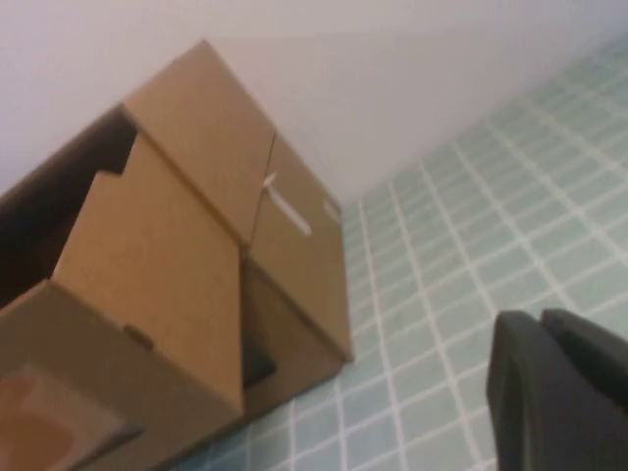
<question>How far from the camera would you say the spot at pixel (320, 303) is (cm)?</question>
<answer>It's roughly 53.0 cm from the lens.</answer>
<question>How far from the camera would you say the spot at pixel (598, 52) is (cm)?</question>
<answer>It's roughly 71.3 cm from the lens.</answer>
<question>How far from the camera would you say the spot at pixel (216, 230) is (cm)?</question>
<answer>It's roughly 44.0 cm from the lens.</answer>
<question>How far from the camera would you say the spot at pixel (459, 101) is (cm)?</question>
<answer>It's roughly 76.1 cm from the lens.</answer>
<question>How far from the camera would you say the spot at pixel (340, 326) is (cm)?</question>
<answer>It's roughly 54.0 cm from the lens.</answer>
